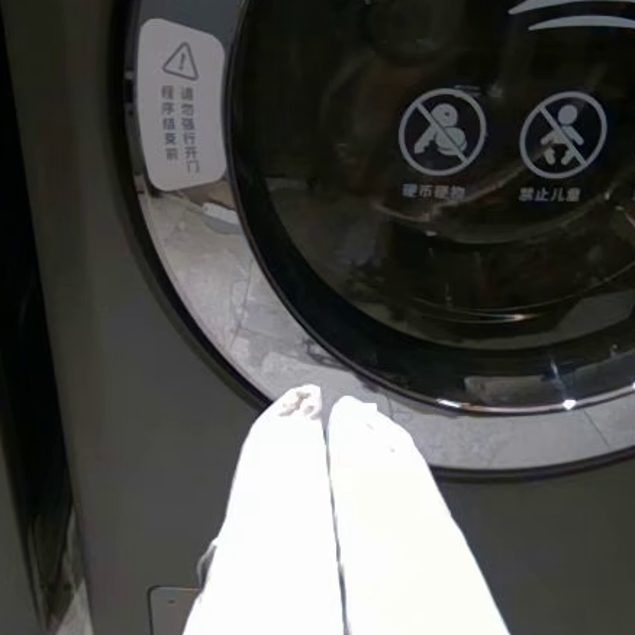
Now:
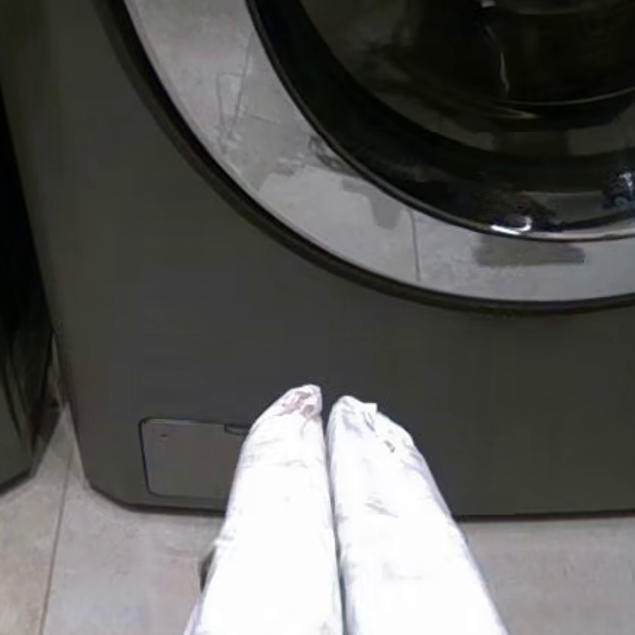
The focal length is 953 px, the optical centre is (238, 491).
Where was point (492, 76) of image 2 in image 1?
[441, 283]
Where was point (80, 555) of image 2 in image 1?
out of view
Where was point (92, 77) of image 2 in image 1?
[119, 285]
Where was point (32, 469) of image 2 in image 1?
out of view
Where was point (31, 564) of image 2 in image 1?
out of view
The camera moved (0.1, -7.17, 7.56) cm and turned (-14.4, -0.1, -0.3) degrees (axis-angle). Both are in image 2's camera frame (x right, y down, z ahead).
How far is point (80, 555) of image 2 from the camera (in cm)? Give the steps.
Match in image 1: out of view, so can't triangulate
Estimated depth ≈ 88.0 cm
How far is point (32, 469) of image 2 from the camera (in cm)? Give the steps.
Match in image 1: out of view, so can't triangulate
Estimated depth ≈ 93.2 cm
